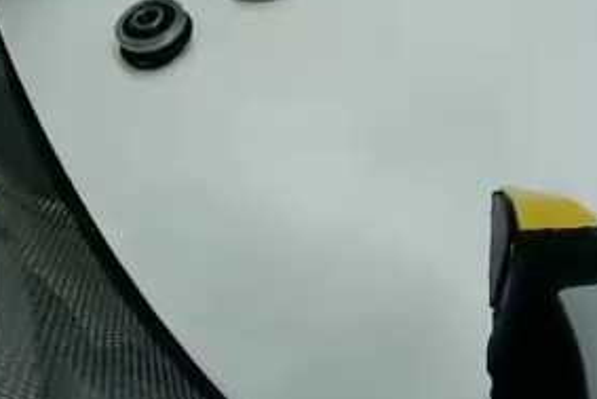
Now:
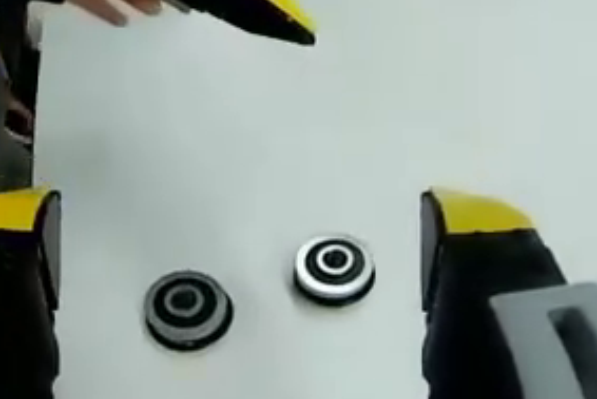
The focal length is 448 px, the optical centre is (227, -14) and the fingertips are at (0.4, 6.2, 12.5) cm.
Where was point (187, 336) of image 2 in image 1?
[157, 45]
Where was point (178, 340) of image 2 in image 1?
[150, 52]
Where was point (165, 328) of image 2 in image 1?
[136, 43]
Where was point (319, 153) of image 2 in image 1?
out of view
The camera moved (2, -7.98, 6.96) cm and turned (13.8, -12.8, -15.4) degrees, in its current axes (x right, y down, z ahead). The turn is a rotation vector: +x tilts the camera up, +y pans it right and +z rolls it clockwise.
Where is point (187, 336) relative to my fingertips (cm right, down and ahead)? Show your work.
Match in image 1: (157, 45)
Lens distortion: too large to triangulate
Estimated depth ≈ 15.9 cm
Right of the camera ≈ -1.8 cm
Down from the camera ≈ 16.1 cm
Offset = (right, down, depth) − fingertips = (-1.8, 16.1, 15.9) − (0.4, 6.2, 12.5) = (-2.2, 9.9, 3.4) cm
Between the fingers? no
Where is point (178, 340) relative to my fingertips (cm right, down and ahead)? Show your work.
Match in image 1: (150, 52)
Lens distortion: too large to triangulate
Estimated depth ≈ 15.8 cm
Right of the camera ≈ -2.3 cm
Down from the camera ≈ 16.3 cm
Offset = (right, down, depth) − fingertips = (-2.3, 16.3, 15.8) − (0.4, 6.2, 12.5) = (-2.7, 10.1, 3.3) cm
Between the fingers? no
